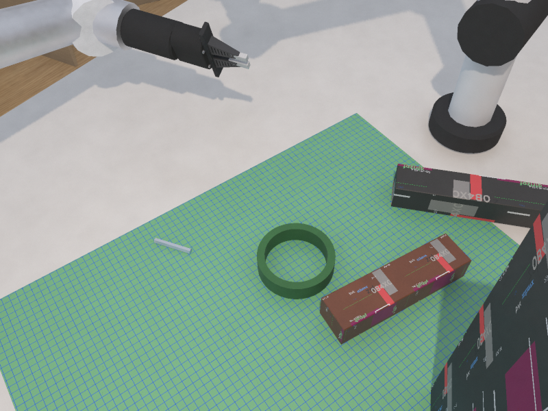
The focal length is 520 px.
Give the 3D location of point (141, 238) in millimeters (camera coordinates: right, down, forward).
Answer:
(-172, 42, 669)

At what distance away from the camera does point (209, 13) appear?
1002 mm

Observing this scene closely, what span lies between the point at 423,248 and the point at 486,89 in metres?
0.244

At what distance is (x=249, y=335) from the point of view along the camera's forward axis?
582 mm

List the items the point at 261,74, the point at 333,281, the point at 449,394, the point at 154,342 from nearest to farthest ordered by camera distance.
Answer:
1. the point at 449,394
2. the point at 154,342
3. the point at 333,281
4. the point at 261,74

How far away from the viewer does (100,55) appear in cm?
72.5

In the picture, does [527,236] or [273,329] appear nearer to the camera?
[527,236]

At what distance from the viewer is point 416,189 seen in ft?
2.174

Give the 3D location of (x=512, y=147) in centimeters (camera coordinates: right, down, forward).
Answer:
(35.0, -8.5, 76.0)

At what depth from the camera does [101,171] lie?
29.33 inches

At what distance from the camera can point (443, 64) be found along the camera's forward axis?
88.8 cm

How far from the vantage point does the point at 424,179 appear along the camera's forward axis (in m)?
0.673

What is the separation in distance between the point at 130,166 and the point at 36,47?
19.8 centimetres

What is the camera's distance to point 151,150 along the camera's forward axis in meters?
0.770

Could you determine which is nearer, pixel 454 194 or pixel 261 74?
pixel 454 194

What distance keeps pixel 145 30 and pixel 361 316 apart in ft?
1.487

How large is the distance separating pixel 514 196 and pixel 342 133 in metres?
0.257

